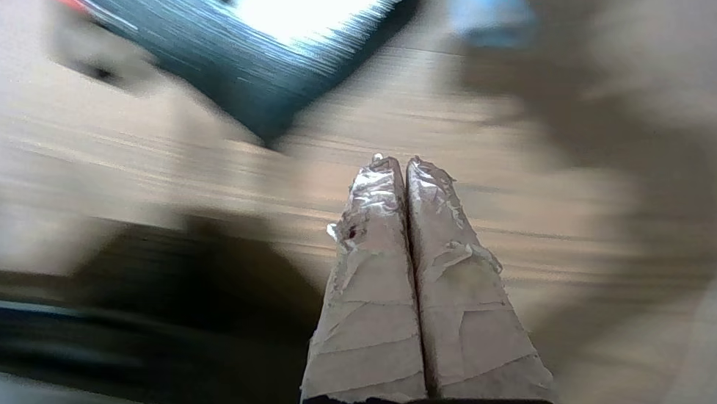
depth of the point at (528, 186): 51.2 centimetres.
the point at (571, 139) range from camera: 48.3 centimetres.
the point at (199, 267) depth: 59.1 centimetres.
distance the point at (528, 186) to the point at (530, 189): 0.5 centimetres.
